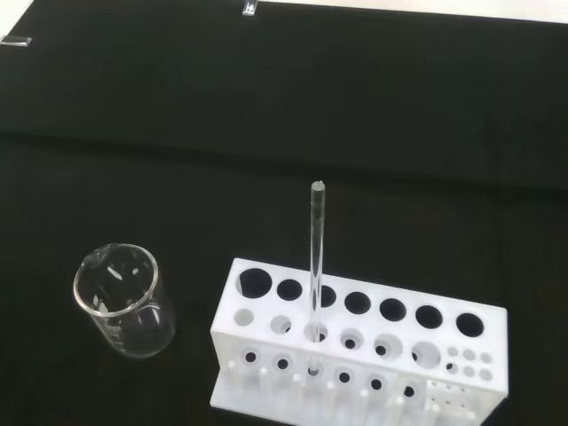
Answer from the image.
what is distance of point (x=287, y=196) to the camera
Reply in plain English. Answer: 62.2 centimeters.
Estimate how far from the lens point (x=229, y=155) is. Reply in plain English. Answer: Close to 66.1 centimeters.
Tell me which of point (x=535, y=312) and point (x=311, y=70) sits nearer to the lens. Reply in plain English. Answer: Should be point (x=535, y=312).
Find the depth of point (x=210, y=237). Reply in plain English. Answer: About 58.8 centimeters from the camera.
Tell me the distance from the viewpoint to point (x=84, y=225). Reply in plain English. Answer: I'd say 59.9 centimeters.
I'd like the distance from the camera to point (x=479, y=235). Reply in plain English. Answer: About 58.8 centimeters from the camera.
